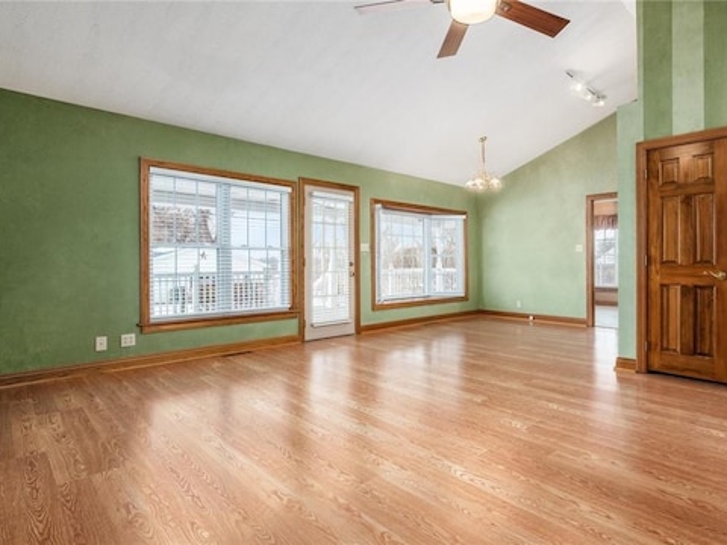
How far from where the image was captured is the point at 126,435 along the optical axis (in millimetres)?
2685

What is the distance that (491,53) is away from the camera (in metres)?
4.41

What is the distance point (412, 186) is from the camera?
23.2 feet

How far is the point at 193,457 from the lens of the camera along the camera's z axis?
232 centimetres

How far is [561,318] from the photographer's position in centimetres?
674

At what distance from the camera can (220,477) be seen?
2087 mm

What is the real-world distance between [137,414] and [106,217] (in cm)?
224

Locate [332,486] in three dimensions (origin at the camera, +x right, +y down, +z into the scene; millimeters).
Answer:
(-133, 979, 1944)

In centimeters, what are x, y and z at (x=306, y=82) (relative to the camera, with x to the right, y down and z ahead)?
(-56, -195, 440)

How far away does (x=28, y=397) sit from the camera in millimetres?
3591

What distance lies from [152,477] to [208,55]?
11.2 feet

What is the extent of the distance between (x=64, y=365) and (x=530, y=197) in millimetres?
6796

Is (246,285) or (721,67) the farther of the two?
(246,285)

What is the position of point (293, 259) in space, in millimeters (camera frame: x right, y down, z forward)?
(-897, -169, 5638)

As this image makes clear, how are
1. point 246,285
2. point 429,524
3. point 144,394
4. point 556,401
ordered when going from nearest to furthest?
point 429,524
point 556,401
point 144,394
point 246,285

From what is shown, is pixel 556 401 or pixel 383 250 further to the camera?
pixel 383 250

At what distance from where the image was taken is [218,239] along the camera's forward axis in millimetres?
5112

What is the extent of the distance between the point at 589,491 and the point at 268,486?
145 centimetres

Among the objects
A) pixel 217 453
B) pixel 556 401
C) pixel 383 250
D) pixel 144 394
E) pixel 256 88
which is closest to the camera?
pixel 217 453

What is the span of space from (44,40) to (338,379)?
3544 mm

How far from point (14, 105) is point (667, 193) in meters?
5.80

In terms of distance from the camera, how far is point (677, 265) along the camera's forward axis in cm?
345

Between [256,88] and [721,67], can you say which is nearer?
[721,67]
